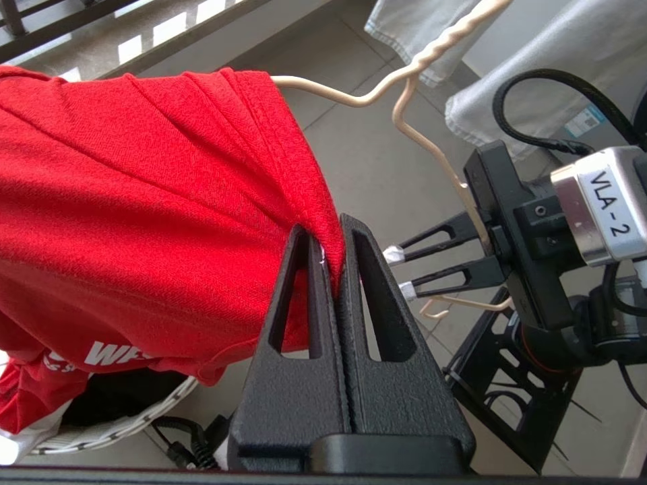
Guess how far the spot at pixel 311,113 is from the lens. Answer in millimetres.

1230 millimeters

Is the separation between the spot at pixel 497,429 and the camera under 710 millimeters?

Yes

Out of the spot at pixel 577,411 and the spot at pixel 641,352, which one is the farther away?

The spot at pixel 577,411

I want to know how far the spot at pixel 435,200 is from the spot at pixel 497,429. Answer in millimetres.

816 millimeters

How far is the spot at pixel 435,200 from where the picture was taken? Answer in millimetres.

1272 millimeters

which one closer to camera, the spot at pixel 114,27 or the spot at pixel 497,378?

The spot at pixel 497,378

Can you estimate how far the spot at pixel 114,27 is from the spot at pixel 311,113? Answer in millimetres.

567 millimeters

